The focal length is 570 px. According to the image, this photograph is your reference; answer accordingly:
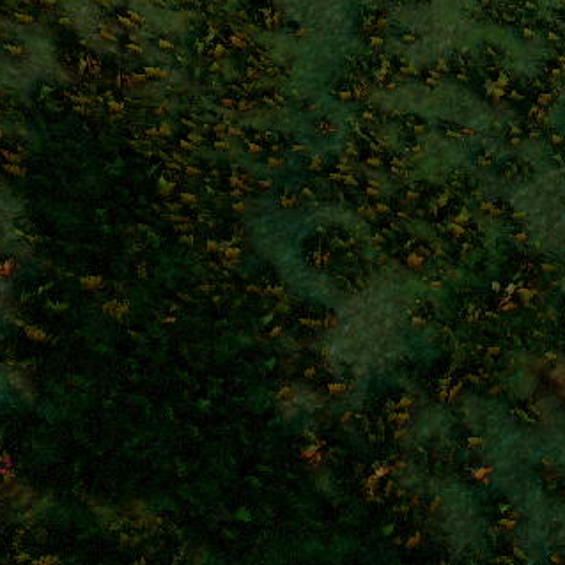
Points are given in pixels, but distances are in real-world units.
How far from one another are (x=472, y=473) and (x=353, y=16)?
397 inches

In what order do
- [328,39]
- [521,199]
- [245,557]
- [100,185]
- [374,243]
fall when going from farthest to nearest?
[328,39]
[521,199]
[374,243]
[100,185]
[245,557]

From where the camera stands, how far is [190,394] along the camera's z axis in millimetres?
8201

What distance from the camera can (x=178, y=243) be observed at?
376 inches

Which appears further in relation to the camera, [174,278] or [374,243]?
[374,243]

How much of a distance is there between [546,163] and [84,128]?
9.04 meters

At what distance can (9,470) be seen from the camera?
22.9ft

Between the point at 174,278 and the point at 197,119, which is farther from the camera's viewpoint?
the point at 197,119

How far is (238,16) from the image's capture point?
12702 millimetres

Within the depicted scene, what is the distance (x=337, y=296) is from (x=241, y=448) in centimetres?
312

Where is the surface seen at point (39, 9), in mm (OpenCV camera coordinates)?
(-4065, -4717, 11065)

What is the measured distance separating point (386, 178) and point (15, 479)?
26.3 feet

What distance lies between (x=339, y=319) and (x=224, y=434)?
2.86 metres

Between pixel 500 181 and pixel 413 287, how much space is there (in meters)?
3.44

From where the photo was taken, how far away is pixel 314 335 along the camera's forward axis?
942cm

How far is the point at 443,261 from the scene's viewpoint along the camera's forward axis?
35.3 feet

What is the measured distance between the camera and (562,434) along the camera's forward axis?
8.80 meters

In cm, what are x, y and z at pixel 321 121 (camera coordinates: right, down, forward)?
(88, -327, 1177)

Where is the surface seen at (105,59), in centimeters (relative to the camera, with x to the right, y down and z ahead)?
(-311, -407, 1141)

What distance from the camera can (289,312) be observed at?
9455mm

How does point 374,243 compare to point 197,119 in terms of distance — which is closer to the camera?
point 374,243

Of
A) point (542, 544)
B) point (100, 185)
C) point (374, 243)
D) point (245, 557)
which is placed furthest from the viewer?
point (374, 243)

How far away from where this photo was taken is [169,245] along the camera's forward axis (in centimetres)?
954
